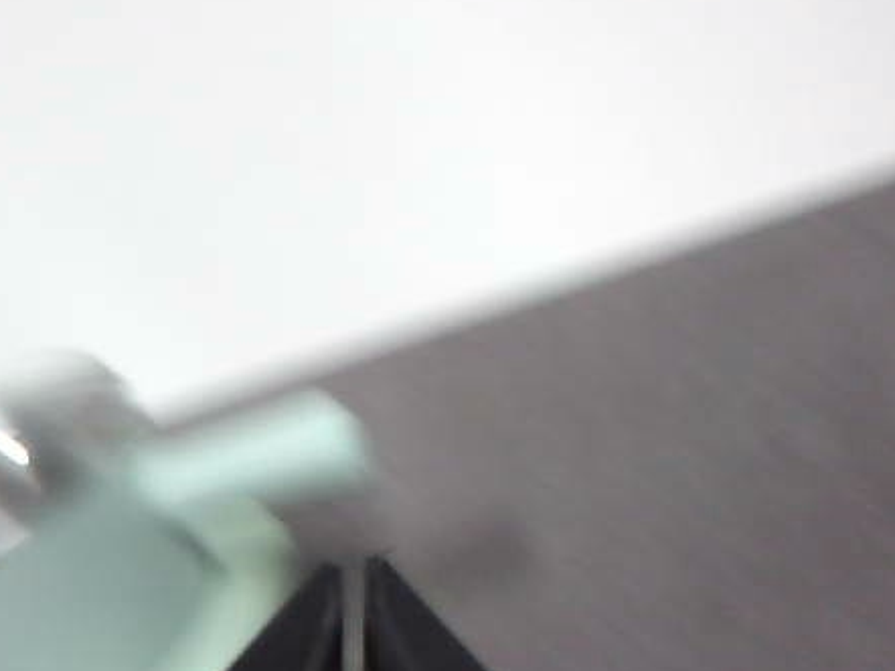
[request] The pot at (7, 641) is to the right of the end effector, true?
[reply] no
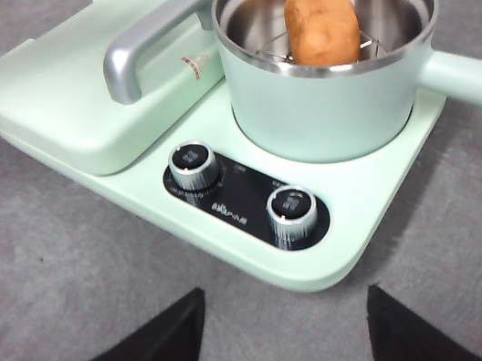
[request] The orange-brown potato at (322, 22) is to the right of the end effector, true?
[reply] yes
